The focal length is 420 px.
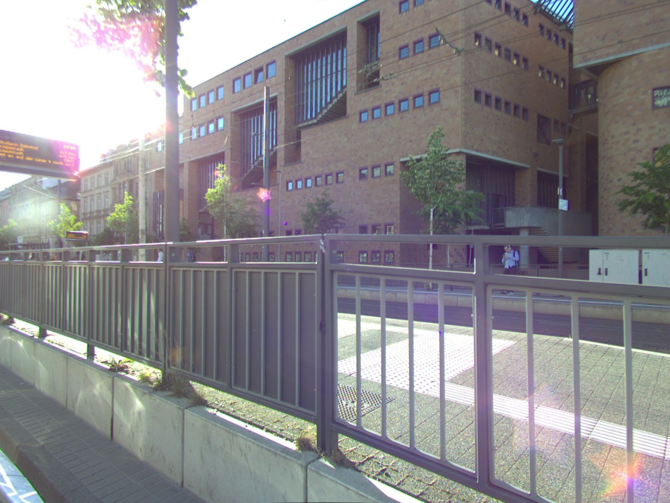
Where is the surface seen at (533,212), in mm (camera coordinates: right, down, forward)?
(13899, -2652, 29566)

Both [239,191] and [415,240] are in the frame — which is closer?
[415,240]

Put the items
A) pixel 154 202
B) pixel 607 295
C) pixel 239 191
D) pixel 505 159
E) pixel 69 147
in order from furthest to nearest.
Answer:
pixel 154 202, pixel 239 191, pixel 505 159, pixel 607 295, pixel 69 147

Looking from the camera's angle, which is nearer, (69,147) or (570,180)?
(69,147)

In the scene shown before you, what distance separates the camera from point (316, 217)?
104 feet

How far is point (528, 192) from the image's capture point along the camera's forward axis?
108 feet

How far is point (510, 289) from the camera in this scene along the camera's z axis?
13.5 metres

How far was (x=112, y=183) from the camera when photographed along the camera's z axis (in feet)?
205

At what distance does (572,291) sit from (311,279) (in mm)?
10470

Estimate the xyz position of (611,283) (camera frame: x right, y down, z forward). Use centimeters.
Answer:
(769, 85, 1180)

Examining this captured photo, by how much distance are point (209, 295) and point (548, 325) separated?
38.9 feet

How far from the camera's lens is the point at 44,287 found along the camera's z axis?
4.58 metres

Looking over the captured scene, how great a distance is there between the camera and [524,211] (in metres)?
29.5

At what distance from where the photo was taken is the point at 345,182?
33.8m

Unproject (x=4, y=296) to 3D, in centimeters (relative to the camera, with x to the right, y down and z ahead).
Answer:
(-457, 61, 567)

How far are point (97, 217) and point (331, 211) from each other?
52259 mm

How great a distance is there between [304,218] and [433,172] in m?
17.8

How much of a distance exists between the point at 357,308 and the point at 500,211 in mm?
24533

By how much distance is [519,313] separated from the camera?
10.5 m

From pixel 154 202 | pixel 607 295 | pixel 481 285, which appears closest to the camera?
pixel 607 295

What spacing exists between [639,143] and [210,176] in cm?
4027

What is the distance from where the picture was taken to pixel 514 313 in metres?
10.7

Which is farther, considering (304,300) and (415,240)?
(415,240)
